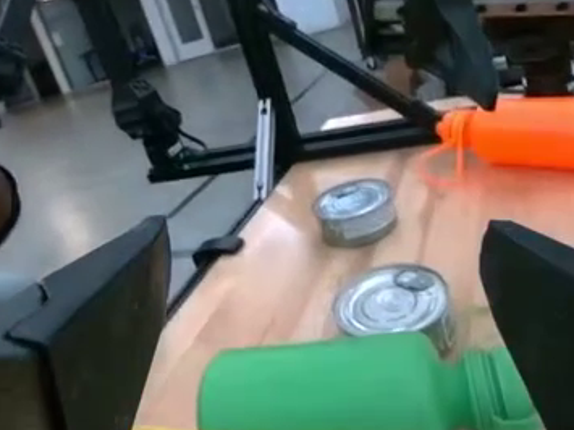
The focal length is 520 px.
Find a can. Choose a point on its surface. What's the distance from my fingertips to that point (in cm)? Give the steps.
Where the fingertips would meet: pixel (322, 236), depth ≈ 10.9 cm
Can: pixel (393, 301), depth ≈ 37.5 cm
Ahead = object depth − fingertip depth = 37.5 − 10.9 = 26.6 cm
Right of the fingertips ≈ 7.7 cm
Down from the fingertips ≈ 9.2 cm
Straight-line distance = √(ahead² + right² + down²) = √(26.6² + 7.7² + 9.2²) = 29.2 cm
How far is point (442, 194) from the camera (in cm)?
56.4
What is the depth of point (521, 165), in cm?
56.4
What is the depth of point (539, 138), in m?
0.53
